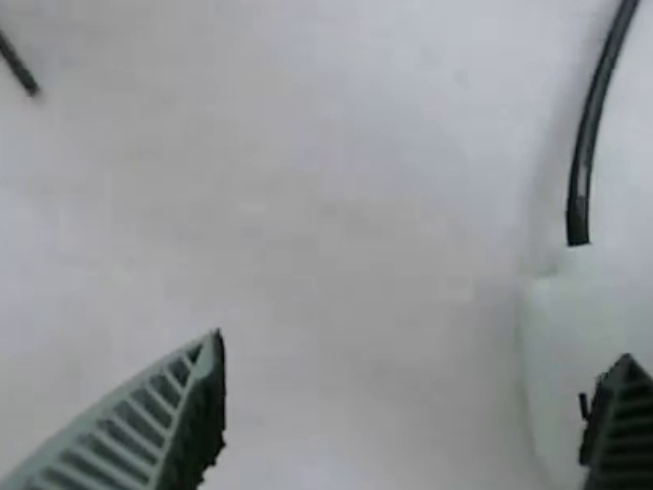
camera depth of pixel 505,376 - 194 mm
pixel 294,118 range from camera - 189 mm
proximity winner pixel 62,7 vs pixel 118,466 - Pixel 118,466
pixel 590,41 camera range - 184 mm
